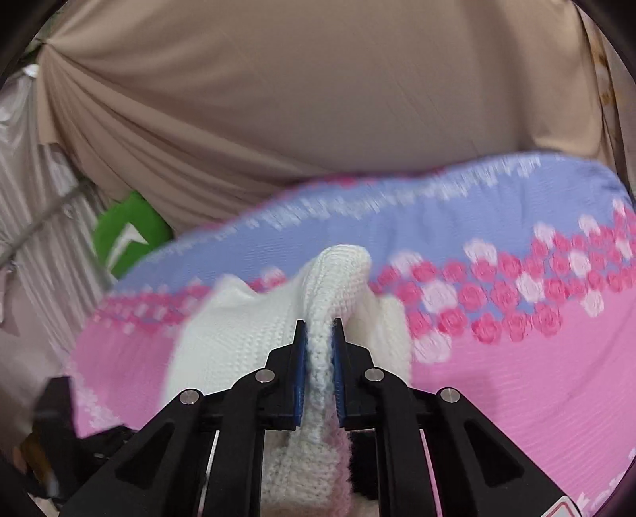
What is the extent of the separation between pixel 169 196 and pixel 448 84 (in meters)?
0.739

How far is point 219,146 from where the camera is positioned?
43.7cm

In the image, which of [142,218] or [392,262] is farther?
[142,218]

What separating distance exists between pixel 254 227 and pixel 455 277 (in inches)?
14.13

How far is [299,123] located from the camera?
1.206 feet

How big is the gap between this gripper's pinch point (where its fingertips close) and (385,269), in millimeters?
171

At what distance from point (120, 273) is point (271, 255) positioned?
28.84 inches

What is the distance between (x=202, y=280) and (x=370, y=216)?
32.2cm

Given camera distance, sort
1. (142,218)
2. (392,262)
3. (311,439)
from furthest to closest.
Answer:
(142,218) → (392,262) → (311,439)

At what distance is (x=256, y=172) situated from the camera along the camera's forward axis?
49.8 centimetres

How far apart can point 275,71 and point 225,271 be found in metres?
0.355

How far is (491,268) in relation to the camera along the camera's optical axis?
0.701 feet

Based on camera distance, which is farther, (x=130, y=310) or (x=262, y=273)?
(x=130, y=310)

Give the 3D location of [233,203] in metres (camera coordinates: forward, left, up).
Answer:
(0.610, 0.228, 0.164)

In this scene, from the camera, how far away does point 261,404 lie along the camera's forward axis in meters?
0.067

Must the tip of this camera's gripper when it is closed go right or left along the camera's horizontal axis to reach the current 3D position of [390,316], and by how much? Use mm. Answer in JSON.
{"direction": "right", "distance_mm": 61}

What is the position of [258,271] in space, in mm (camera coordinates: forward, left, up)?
(378, 95, -11)

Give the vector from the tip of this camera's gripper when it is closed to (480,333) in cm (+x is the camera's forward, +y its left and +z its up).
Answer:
(4.9, -14.3, -2.5)

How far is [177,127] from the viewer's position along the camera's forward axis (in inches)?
15.89

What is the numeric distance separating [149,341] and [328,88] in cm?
53.3

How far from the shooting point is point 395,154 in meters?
0.378

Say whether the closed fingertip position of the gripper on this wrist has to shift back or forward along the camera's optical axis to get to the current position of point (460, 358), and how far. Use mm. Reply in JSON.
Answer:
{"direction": "forward", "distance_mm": 43}

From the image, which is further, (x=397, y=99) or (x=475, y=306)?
(x=397, y=99)

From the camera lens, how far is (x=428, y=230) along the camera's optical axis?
11.26 inches

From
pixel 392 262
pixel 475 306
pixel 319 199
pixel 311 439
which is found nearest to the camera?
pixel 311 439

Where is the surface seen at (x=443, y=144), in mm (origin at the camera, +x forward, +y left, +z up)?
(332, -206, 200)

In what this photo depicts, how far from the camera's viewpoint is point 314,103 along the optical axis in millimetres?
334
